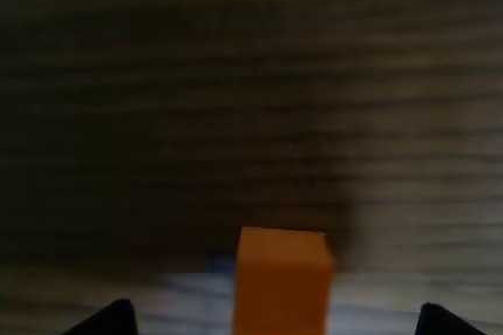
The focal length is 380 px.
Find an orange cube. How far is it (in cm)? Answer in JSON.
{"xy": [284, 264], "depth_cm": 10.1}
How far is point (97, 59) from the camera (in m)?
0.112
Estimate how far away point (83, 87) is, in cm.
11.4
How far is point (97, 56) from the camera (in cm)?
11.2
